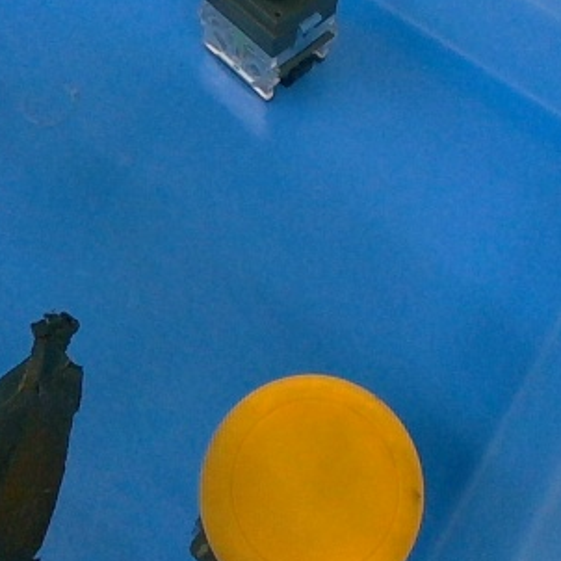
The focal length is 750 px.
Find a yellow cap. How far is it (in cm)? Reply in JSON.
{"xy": [313, 472], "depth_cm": 12.0}
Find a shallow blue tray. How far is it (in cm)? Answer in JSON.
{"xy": [470, 221], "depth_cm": 23.4}
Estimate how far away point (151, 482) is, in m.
0.186
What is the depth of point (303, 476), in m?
0.120
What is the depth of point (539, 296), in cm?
22.5
